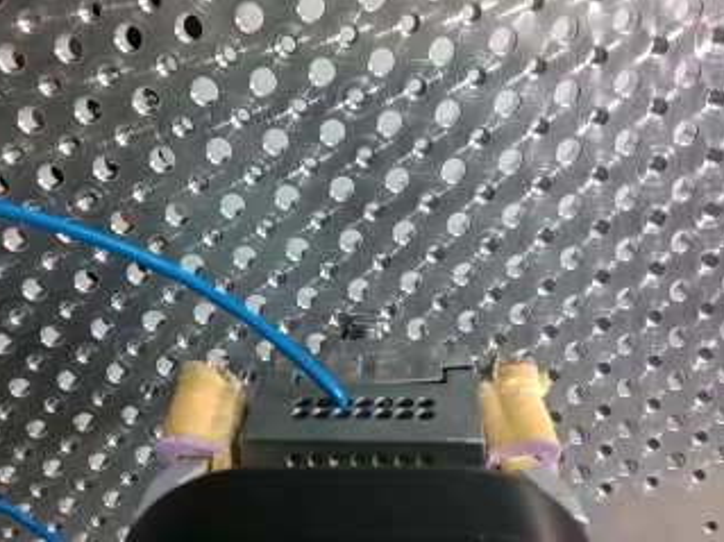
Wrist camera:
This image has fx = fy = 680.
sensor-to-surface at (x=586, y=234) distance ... 9.7 inches
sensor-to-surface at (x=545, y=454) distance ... 3.9 inches
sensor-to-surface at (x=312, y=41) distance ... 8.7 inches
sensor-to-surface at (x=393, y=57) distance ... 8.8 inches
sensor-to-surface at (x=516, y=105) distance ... 9.0 inches
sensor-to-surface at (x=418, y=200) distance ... 9.4 inches
